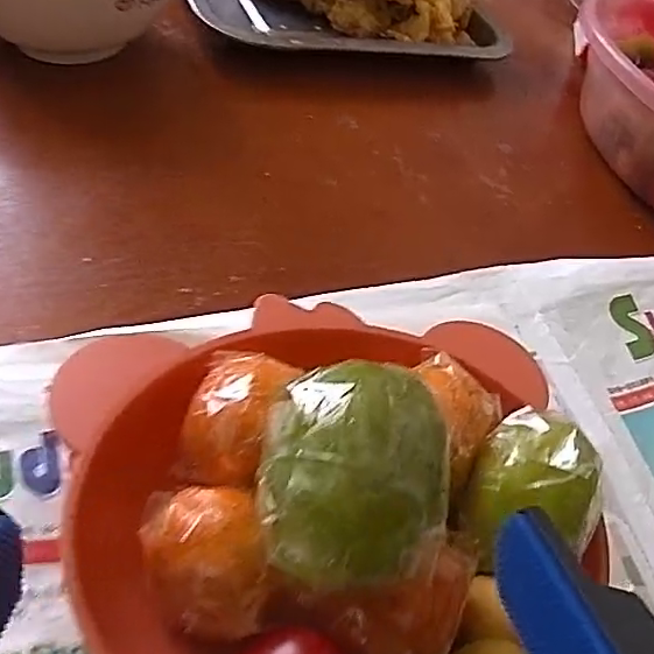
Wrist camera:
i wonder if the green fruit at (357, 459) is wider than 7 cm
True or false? False
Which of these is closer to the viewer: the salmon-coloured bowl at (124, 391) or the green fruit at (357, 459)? The green fruit
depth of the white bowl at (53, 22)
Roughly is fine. 30 cm
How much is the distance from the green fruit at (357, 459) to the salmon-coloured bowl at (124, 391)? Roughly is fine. 8 cm
